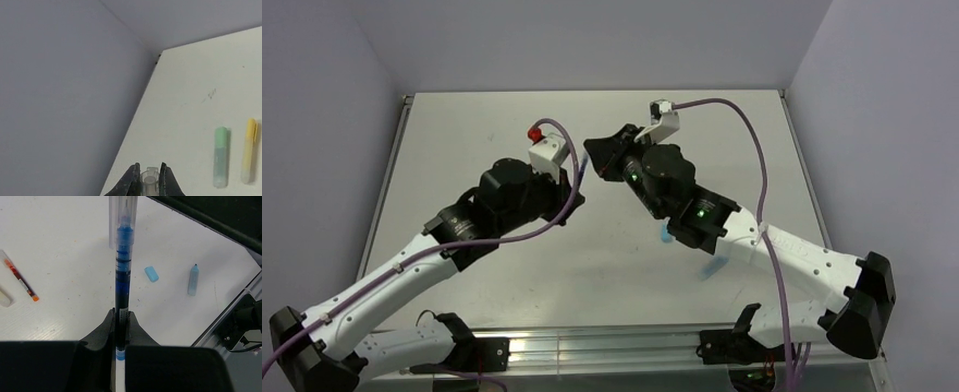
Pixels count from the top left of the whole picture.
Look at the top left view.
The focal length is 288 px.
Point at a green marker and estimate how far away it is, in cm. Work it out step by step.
Location: (220, 156)
Endpoints: (219, 188), (222, 127)
Apparent size = sqrt((222 - 219)**2 + (188 - 127)**2) = 61 px
Actual size ~ 11.9 cm
Depth = focal length * actual size / apparent size = 288 * 11.9 / 61 = 56.2 cm
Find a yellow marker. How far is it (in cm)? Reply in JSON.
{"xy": [249, 151], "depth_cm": 49.1}
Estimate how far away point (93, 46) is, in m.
0.762
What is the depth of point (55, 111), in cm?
70.0
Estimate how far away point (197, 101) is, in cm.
65.7
